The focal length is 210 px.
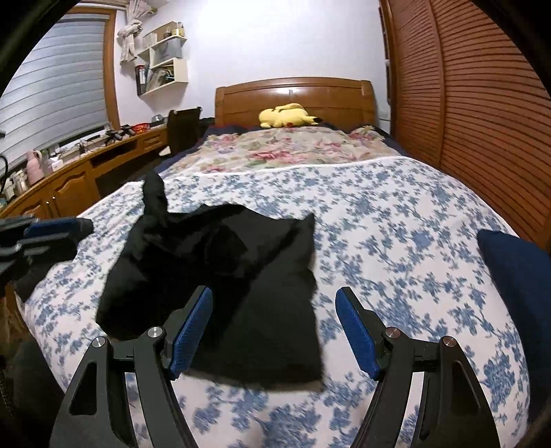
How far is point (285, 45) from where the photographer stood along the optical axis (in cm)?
151.5

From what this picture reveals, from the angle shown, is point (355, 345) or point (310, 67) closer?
point (355, 345)

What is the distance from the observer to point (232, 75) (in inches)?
67.79

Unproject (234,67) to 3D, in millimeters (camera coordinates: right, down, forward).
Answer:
(-477, -1563, 1678)

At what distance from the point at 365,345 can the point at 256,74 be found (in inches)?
87.91

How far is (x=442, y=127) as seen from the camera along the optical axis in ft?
2.367

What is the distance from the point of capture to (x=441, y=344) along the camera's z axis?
0.194ft

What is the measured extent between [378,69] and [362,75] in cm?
18.3

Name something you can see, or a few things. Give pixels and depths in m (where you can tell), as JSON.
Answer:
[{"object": "headboard", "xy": [293, 95], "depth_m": 1.724}, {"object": "desk", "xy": [69, 172]}, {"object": "yellow plush toy", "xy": [288, 115]}]

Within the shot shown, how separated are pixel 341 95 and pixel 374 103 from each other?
30.9 centimetres

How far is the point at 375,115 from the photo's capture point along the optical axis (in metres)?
1.628

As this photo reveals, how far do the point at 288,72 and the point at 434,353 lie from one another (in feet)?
7.129

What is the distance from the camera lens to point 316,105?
1719mm

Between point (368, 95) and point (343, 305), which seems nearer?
point (343, 305)

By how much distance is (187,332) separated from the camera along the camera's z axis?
7.6 centimetres

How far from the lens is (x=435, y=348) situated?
0.198 feet

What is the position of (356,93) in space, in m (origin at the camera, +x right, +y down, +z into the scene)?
(0.681, -1.180, 1.592)
